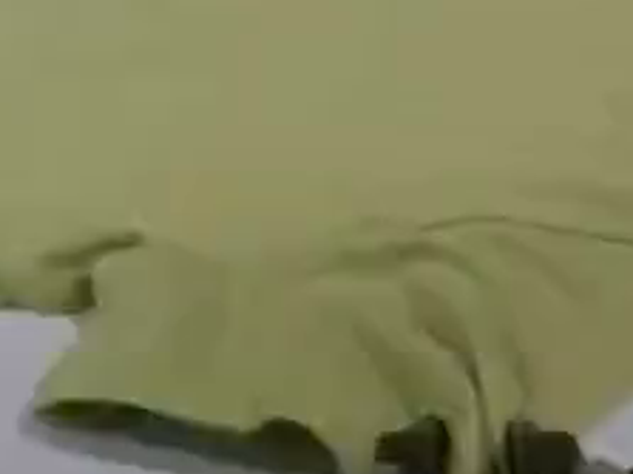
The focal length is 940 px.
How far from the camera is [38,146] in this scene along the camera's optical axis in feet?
1.20

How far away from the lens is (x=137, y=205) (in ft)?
1.07

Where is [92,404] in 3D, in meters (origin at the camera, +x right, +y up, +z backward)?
(-0.056, -0.043, -0.249)

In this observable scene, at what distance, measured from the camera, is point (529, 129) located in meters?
0.36

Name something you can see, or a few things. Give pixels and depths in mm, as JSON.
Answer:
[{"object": "bunched fabric", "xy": [245, 143], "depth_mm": 362}]

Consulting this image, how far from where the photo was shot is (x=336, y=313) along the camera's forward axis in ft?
0.84

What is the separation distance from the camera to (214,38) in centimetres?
44.4

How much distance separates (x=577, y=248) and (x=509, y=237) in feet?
0.07

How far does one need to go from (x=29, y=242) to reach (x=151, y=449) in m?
0.10

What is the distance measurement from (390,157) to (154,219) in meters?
0.09

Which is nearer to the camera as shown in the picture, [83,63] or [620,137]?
[620,137]

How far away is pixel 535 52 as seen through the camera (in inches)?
16.68

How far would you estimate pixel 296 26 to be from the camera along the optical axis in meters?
0.46

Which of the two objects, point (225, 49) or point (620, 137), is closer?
point (620, 137)

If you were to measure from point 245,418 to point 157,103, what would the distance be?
0.638ft

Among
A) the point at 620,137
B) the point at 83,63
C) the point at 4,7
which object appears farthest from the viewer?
the point at 4,7

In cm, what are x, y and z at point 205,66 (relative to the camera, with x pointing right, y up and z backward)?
(-4.6, 7.4, -42.1)

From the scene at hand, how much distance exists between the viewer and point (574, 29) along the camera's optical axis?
44.4 centimetres
